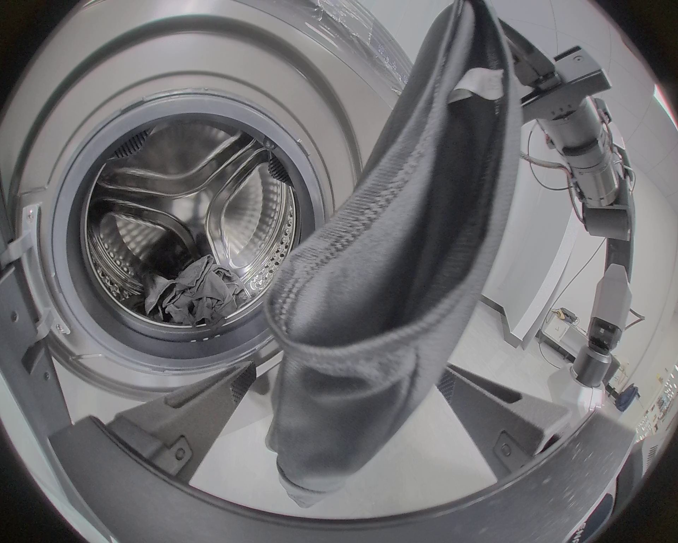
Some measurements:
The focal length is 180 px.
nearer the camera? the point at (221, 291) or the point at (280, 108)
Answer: point at (280, 108)
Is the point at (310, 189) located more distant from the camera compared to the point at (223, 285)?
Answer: No
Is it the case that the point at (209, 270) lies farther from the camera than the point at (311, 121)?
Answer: Yes
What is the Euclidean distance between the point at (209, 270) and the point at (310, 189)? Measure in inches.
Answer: 9.3
